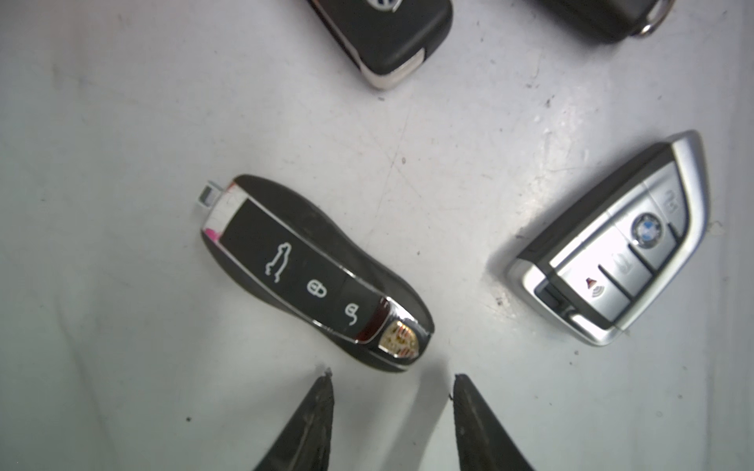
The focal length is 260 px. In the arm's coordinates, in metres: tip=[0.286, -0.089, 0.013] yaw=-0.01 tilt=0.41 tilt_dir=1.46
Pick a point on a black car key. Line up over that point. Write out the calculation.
Black car key: pixel (388, 35)
Where the gripper would land: (387, 380)
Offset right in the picture ≈ 0.000 m
Offset up in the picture ≈ 0.104 m
Picture right, in the arm's axes = (cos(yaw), sin(yaw)) = (cos(-0.01), sin(-0.01)) = (1.000, -0.010)
Picture up, in the arm's axes = (-sin(yaw), cos(yaw)) = (0.010, 1.000)
Move = offset right · picture right + offset up · picture up = 0.000 · (1.000, -0.010) + 0.104 · (0.010, 1.000) = (0.001, 0.104) m
Goal = tip + move = (0.286, -0.089) + (0.001, 0.104) = (0.287, 0.015) m
Distance to move = √(0.001² + 0.104²) = 0.104 m
Lined up before moving (within 0.02 m)? 0.104 ≥ 0.02, so no
